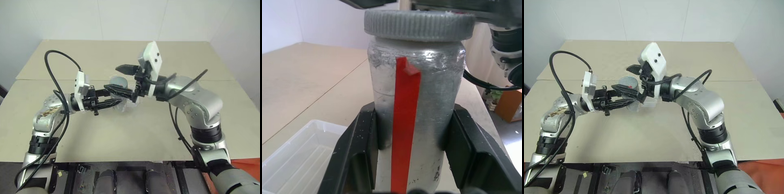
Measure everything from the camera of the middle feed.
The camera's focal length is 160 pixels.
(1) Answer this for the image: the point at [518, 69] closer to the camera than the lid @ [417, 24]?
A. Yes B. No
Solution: B
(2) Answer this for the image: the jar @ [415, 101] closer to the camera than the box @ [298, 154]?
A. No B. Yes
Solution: B
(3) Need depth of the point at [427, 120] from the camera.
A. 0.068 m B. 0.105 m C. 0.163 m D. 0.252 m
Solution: A
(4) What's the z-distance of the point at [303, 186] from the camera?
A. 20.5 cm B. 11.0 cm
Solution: A
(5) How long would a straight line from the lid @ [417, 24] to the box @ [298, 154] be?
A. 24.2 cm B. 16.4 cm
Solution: A
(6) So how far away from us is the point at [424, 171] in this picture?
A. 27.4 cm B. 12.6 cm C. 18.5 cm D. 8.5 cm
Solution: D
